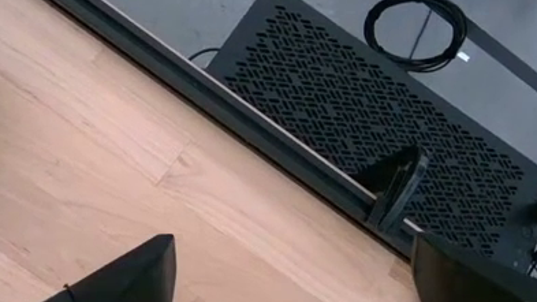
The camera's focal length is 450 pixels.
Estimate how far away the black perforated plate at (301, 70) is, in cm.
72.6
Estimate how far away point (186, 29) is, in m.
1.293
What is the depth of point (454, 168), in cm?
71.9
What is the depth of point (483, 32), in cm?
151.8
